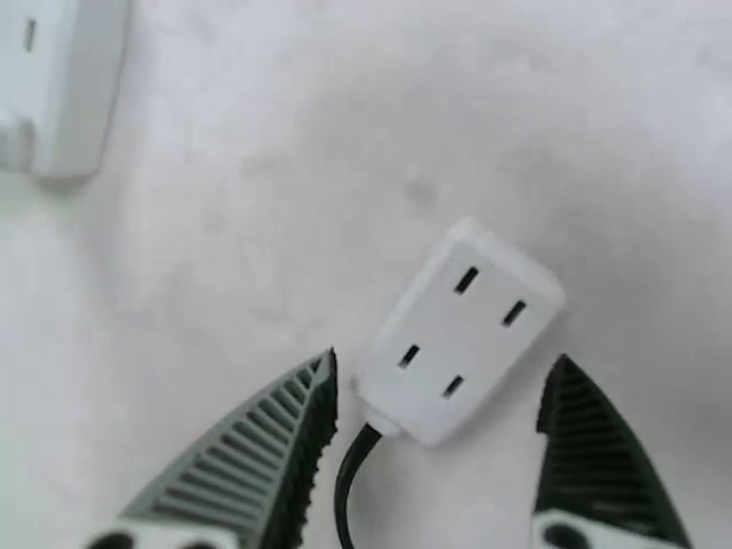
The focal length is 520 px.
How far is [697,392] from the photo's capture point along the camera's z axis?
0.13 meters

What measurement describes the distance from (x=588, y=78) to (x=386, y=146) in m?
0.05

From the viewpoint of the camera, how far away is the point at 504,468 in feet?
0.48

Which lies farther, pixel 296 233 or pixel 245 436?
pixel 296 233

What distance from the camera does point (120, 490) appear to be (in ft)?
0.57

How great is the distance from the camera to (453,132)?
4.95 inches

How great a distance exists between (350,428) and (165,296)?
0.07m

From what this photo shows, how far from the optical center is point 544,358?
0.14m

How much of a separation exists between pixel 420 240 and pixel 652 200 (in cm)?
5.5

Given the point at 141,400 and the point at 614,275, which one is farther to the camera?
the point at 141,400

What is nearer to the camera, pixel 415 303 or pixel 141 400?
pixel 415 303

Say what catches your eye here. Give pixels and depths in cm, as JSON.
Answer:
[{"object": "white socket block", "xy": [459, 333], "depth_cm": 13.3}]

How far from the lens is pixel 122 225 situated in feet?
0.49

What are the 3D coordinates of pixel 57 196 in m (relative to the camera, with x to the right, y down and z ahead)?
(-0.090, -0.023, 0.151)

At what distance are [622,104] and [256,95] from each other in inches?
3.46

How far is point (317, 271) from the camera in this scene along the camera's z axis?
14.2 cm

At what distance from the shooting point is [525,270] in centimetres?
12.7

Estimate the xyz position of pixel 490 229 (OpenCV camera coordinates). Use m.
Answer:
(0.031, -0.012, 0.130)
